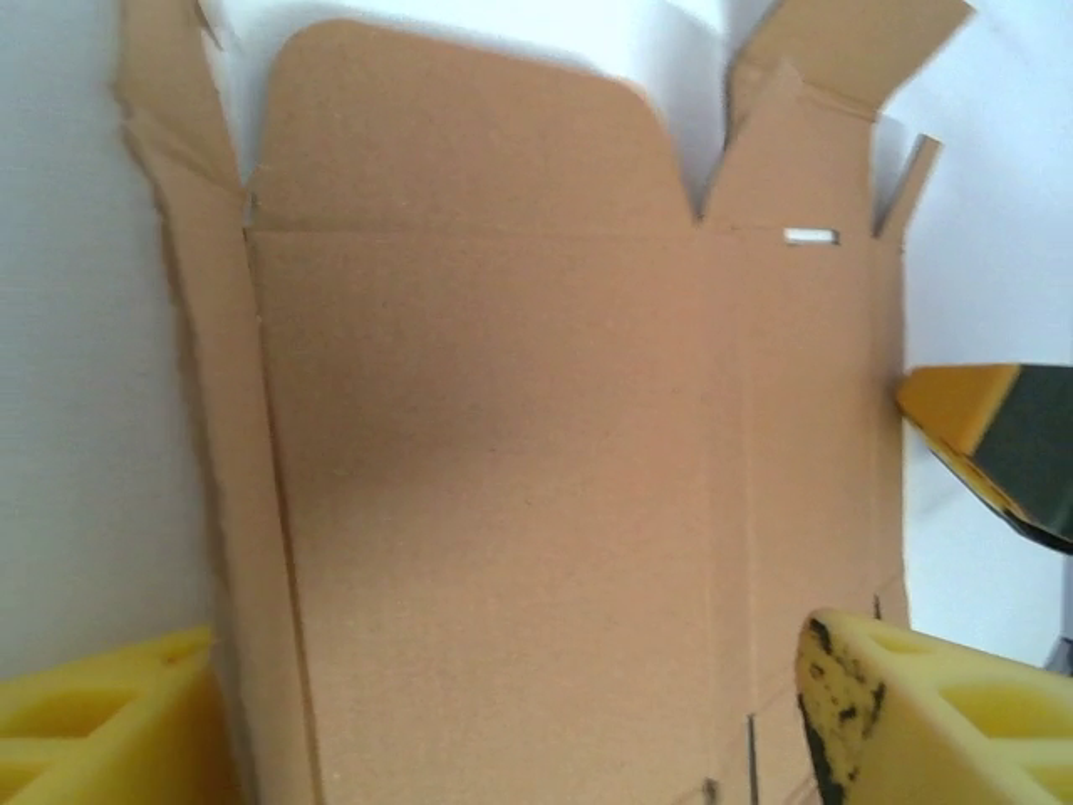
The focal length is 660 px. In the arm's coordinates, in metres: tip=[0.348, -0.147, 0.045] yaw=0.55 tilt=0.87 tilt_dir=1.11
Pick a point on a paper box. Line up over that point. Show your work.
Paper box: pixel (503, 470)
Where the gripper would land: (417, 594)
Gap right in the picture ≈ 0.021 m
Gap up in the picture ≈ 0.020 m
Picture right, in the arm's axes = (cos(yaw), sin(yaw)) = (cos(0.55), sin(0.55)) = (0.853, 0.523)
Picture up, in the arm's axes = (-sin(yaw), cos(yaw)) = (-0.523, 0.853)
Move = gap right · picture right + gap up · picture up = 0.021 · (0.853, 0.523) + 0.020 · (-0.523, 0.853) = (0.007, 0.028) m
New position = tip + move = (0.348, -0.147) + (0.007, 0.028) = (0.355, -0.119) m
Length of the move = √(0.007² + 0.028²) = 0.029 m
Lined up before the move (within 0.02 m)? 0.029 ≥ 0.02, so no
